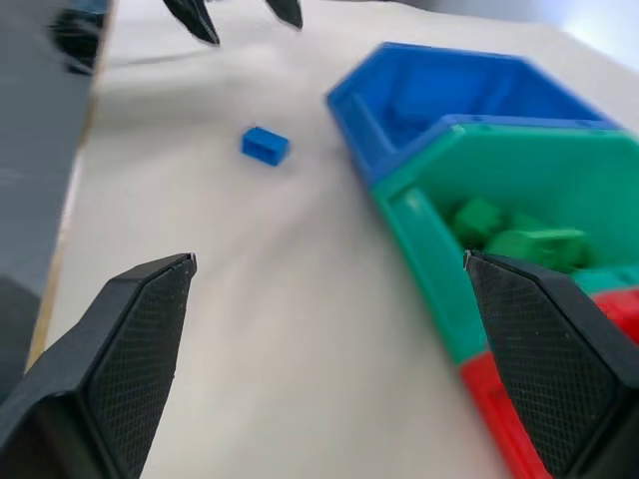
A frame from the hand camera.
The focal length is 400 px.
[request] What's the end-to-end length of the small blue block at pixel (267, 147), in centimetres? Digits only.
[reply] 3.4
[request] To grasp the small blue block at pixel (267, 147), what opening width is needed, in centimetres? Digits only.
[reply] 2.2
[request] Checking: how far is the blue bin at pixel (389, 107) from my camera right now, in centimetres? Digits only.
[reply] 33.1
